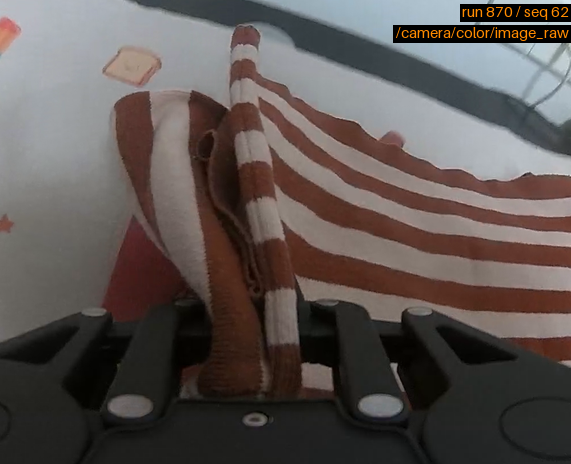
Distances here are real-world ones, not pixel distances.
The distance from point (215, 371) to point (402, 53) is 18.0 in.
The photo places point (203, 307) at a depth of 4.1 in.
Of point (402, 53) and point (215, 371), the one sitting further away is point (402, 53).
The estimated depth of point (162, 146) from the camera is 5.3 in.
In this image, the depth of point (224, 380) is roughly 3.8 in.
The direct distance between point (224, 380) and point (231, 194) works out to 2.1 in.
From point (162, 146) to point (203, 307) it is 2.3 in.
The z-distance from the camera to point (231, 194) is 4.9 in.
